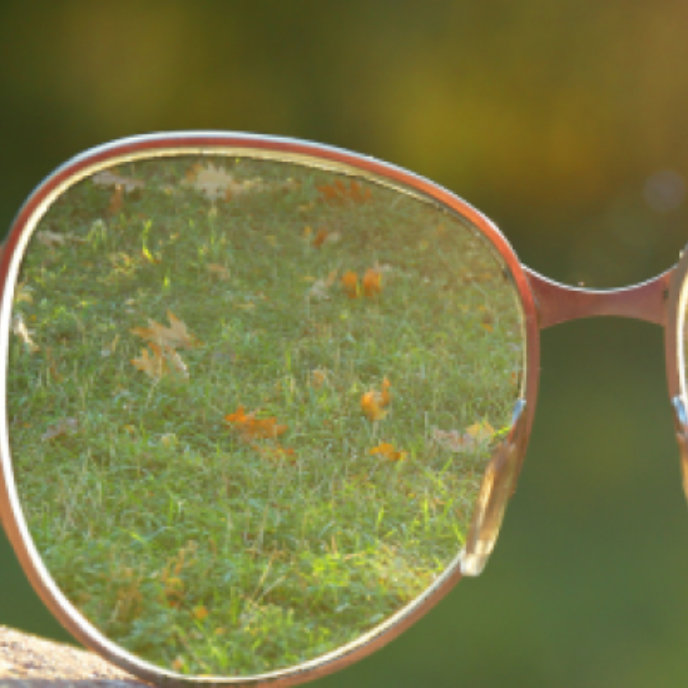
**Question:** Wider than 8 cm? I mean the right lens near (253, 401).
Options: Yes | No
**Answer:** No

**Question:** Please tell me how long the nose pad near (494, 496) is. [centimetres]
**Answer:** 1.9 cm

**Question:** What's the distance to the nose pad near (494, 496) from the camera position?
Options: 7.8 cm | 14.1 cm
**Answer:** 14.1 cm

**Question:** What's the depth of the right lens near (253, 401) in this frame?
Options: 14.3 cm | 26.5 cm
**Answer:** 14.3 cm

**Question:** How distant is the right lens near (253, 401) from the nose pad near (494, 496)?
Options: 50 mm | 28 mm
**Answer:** 28 mm

